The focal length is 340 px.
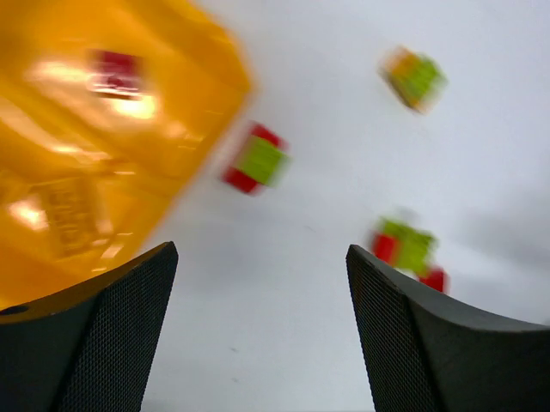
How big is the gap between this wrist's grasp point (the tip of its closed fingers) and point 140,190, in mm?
186

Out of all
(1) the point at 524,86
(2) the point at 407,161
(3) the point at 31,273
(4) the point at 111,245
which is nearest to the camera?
(3) the point at 31,273

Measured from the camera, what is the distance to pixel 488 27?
40.3 cm

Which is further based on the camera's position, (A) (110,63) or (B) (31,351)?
(A) (110,63)

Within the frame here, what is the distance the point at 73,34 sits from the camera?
0.850 ft

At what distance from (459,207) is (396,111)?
0.171 m

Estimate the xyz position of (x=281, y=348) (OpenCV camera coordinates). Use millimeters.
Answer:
(9, 168, 401)

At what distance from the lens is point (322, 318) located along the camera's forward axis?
0.413 meters

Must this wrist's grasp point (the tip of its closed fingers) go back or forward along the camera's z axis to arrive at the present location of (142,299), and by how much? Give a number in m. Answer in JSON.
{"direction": "back", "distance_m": 0.038}

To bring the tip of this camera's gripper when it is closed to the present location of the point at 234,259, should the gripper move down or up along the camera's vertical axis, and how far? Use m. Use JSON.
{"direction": "down", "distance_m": 0.037}

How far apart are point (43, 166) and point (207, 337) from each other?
22.9 cm

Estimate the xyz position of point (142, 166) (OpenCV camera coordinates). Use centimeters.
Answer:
(-11.6, -3.6, 29.5)

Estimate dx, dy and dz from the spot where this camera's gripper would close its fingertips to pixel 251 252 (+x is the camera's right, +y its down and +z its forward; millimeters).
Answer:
(-18, 30, 210)

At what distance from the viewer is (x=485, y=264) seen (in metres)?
0.499

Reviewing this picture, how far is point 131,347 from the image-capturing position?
0.341 ft

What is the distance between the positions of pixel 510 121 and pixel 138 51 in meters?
0.468

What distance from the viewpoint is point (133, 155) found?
291 mm

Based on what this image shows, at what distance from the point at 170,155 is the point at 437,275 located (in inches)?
14.26

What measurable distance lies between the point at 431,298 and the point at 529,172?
52.9 centimetres

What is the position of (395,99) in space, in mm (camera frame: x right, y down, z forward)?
(139, -123, 380)

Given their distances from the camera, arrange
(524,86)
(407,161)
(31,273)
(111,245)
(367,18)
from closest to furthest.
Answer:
(31,273)
(111,245)
(367,18)
(407,161)
(524,86)

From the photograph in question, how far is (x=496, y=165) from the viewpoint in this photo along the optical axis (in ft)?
1.510

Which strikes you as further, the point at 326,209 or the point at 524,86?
the point at 524,86

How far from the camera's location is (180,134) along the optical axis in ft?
0.992

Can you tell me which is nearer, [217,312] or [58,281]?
[58,281]

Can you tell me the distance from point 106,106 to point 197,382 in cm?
30.0

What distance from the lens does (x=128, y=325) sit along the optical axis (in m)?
0.102
